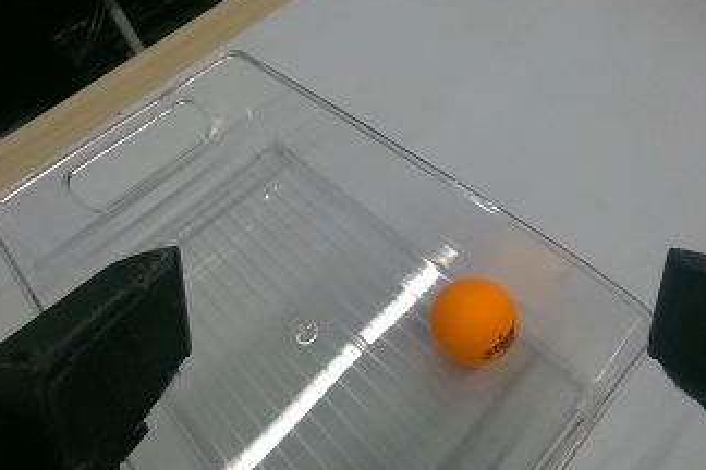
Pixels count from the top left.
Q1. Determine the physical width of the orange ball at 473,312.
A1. I'd put it at 1.5 inches.

